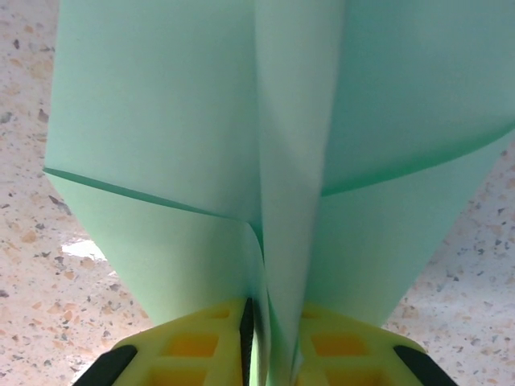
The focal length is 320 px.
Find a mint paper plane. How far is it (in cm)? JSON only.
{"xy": [285, 153], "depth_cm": 7.9}
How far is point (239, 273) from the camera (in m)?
0.088
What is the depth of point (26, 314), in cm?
9.2
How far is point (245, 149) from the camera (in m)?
0.078
